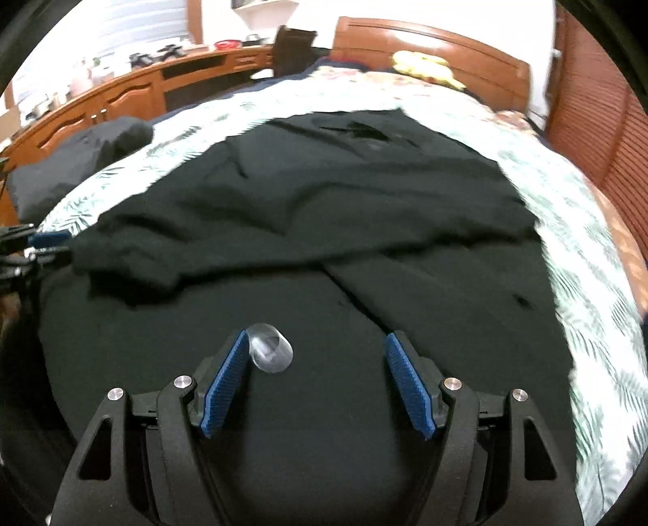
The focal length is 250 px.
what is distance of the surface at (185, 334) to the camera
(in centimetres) around 13 cm
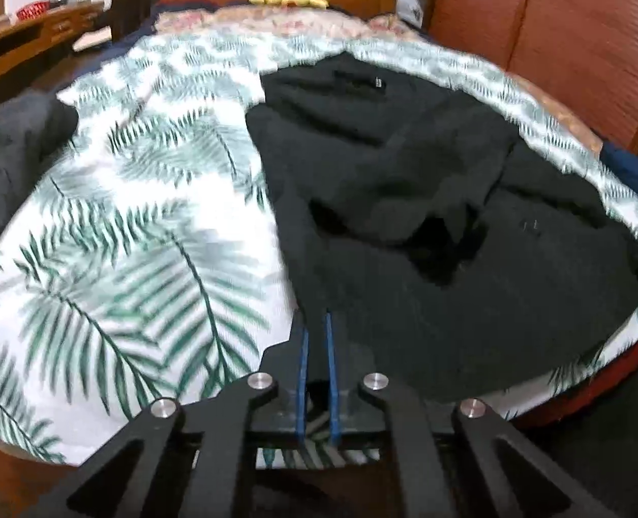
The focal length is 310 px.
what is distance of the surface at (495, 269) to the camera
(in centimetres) around 20 cm
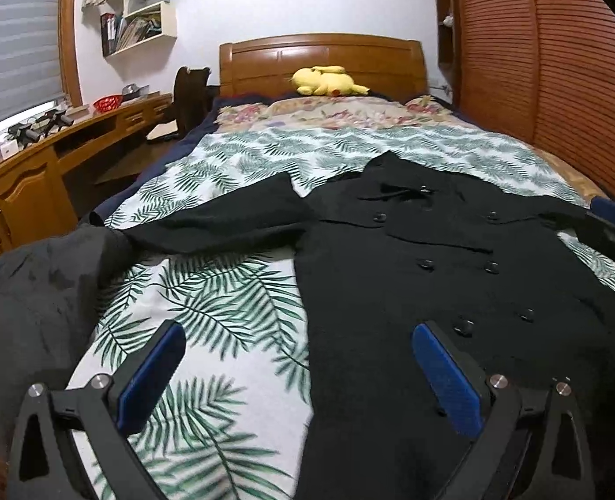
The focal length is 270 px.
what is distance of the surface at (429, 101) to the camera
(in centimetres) around 142 cm
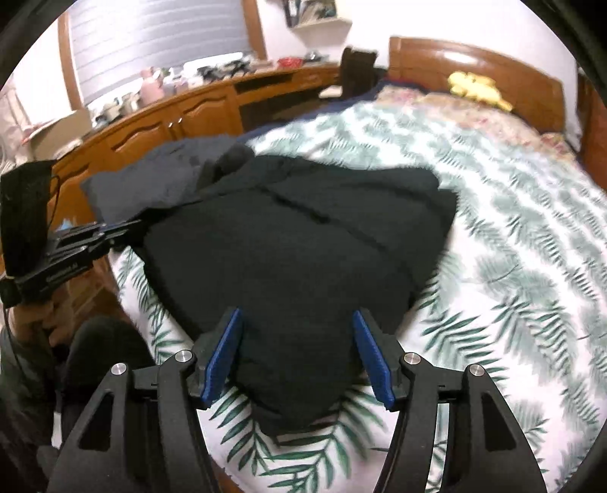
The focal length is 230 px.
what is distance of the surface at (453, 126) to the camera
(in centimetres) around 67 cm
